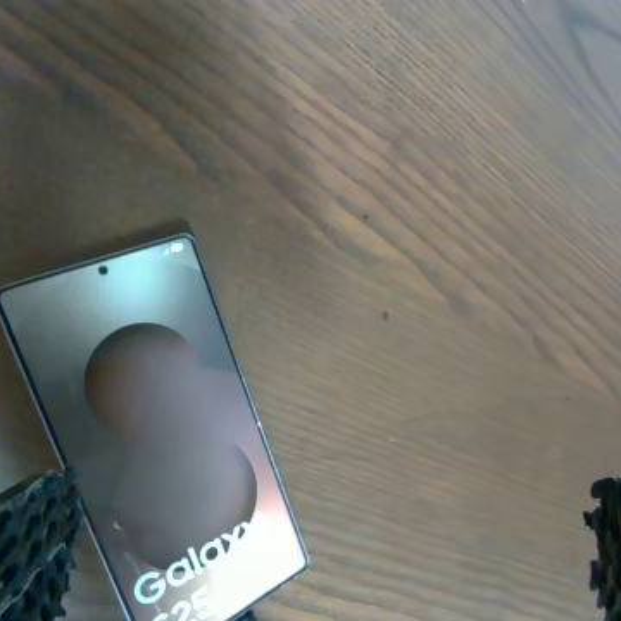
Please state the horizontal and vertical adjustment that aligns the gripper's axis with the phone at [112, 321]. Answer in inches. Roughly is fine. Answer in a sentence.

The gripper should go 4 inches left and 1 inch down.

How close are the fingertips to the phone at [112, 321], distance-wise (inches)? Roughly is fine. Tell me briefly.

About 6 inches.

